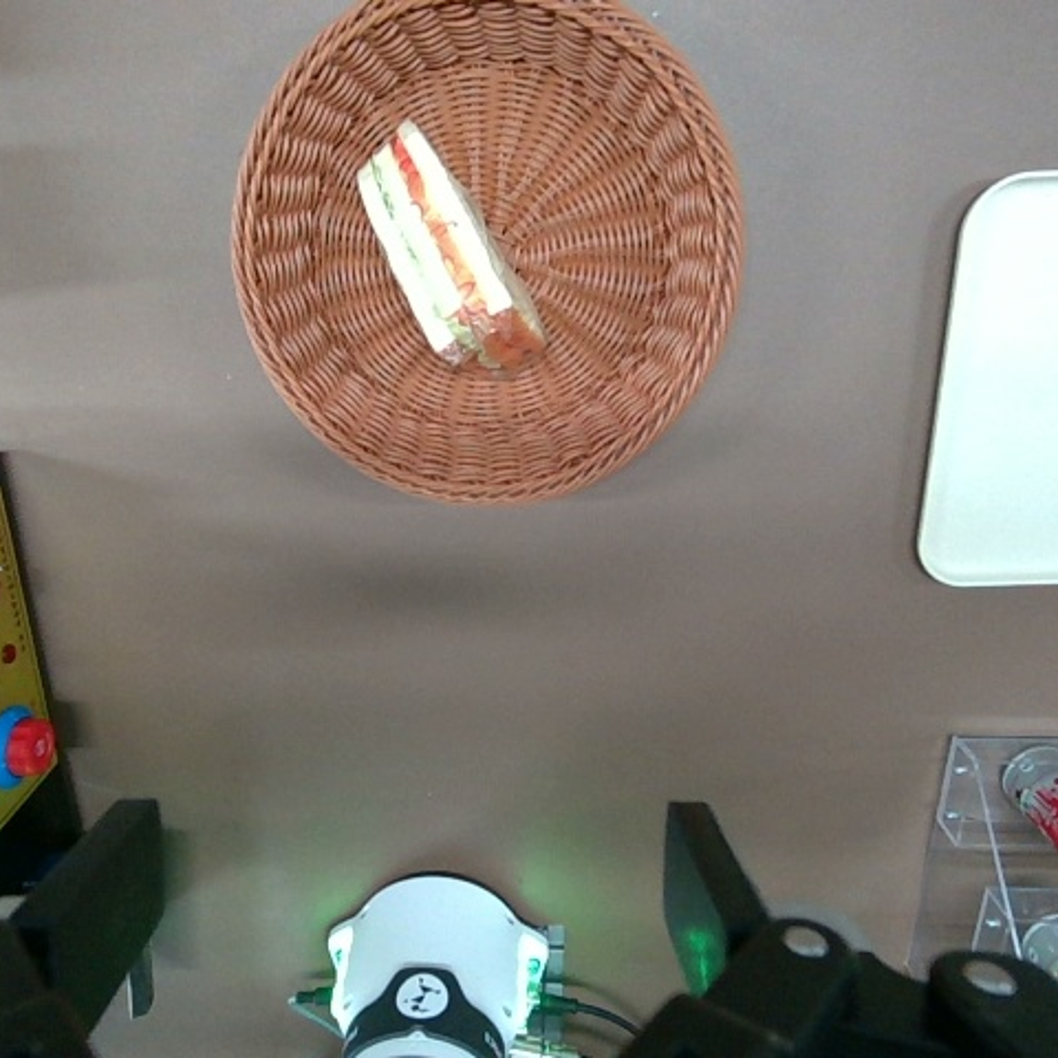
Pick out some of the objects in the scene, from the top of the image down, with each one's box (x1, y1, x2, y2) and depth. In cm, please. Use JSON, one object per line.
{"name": "brown wicker basket", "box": [234, 0, 741, 503], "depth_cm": 50.2}
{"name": "wrapped sandwich", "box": [357, 121, 547, 370], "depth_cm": 43.1}

